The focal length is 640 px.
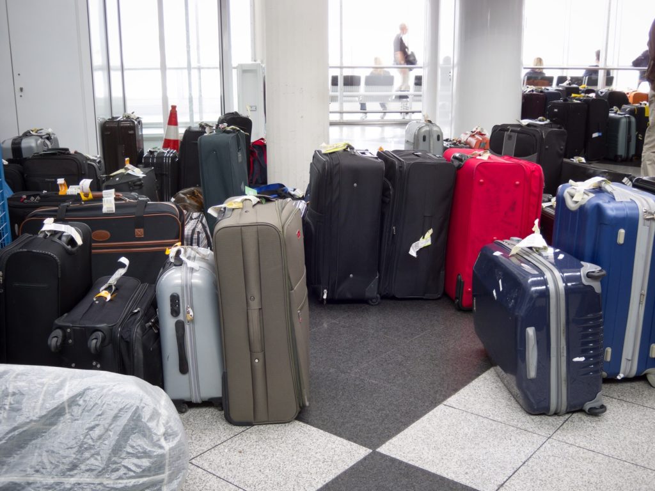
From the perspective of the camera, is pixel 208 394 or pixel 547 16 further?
pixel 547 16

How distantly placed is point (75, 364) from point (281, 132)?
3.26 metres

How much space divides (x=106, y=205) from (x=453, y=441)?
2.01 metres

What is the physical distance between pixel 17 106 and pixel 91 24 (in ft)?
4.17

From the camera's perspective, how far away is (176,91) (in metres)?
11.1

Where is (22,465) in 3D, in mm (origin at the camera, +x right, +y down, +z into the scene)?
(-740, 535, 1557)

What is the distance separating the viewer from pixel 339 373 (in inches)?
110

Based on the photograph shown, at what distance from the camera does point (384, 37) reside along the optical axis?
1523 centimetres

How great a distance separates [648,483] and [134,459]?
5.08 ft

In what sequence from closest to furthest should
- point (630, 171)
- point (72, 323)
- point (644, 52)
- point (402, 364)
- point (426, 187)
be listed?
point (72, 323) → point (402, 364) → point (426, 187) → point (630, 171) → point (644, 52)

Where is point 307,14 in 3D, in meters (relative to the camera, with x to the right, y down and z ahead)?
(-0.15, -1.78, 4.93)

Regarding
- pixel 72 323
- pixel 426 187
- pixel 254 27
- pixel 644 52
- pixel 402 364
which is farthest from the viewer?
pixel 644 52

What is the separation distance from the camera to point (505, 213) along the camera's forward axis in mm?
3367

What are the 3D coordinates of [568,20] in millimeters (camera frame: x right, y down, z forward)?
(5201, -4843, 13805)

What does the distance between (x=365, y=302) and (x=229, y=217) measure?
58.3 inches

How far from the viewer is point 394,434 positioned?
7.58 feet

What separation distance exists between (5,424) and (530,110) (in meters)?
8.82

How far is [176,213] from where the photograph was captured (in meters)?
3.24

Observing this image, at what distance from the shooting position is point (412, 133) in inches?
235

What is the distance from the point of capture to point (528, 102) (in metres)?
9.22

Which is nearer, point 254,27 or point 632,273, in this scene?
point 632,273

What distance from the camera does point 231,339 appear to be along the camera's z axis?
7.56 feet
